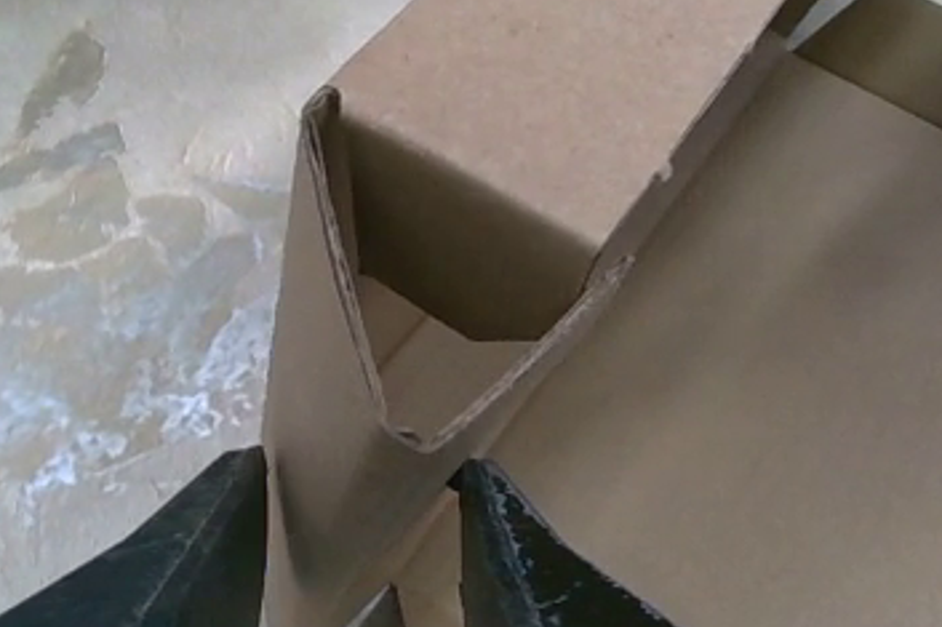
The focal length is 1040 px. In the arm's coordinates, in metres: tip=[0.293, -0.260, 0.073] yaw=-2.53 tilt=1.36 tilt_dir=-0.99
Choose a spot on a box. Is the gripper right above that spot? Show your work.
Box: at (849, 337)
Going straight down, the gripper lands at: (362, 479)
Gap right in the image ≈ 0.123 m
Gap up in the image ≈ 0.066 m
Image right, in the arm's axes = (cos(yaw), sin(yaw)) = (cos(-2.53), sin(-2.53)) = (-0.819, -0.574)
Image up, in the arm's axes = (-sin(yaw), cos(yaw)) = (0.574, -0.819)
Move = gap right × image right + gap up × image up = 0.123 × (-0.819, -0.574) + 0.066 × (0.574, -0.819) = (-0.063, -0.125) m
New position = tip + move = (0.293, -0.260) + (-0.063, -0.125) = (0.230, -0.385) m
Length of the move = √((-0.063)² + (-0.125)²) = 0.140 m
Lined up (within 0.02 m)? 0.140 ≥ 0.02, so no
